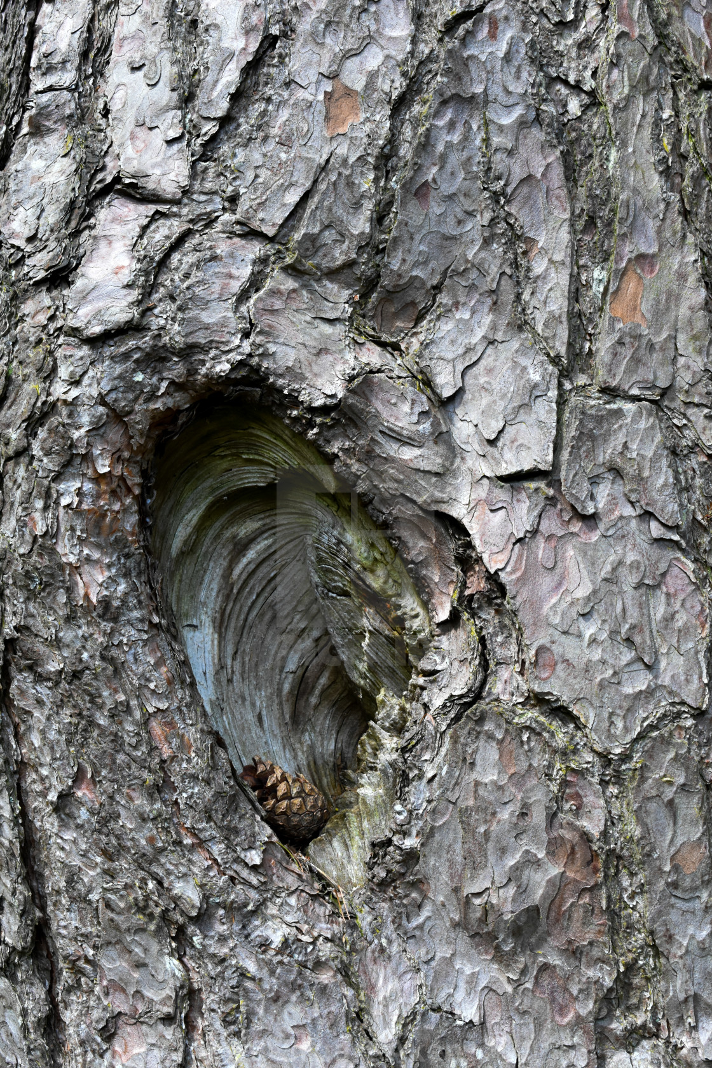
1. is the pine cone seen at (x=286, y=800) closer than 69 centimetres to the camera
Yes
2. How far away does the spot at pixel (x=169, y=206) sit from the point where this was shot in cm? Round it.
50
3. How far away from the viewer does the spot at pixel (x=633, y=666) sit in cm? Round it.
48
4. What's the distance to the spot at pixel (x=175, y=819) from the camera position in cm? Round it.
50
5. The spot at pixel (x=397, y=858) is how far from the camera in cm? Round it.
50
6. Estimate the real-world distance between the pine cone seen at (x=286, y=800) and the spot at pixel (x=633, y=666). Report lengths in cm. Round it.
21
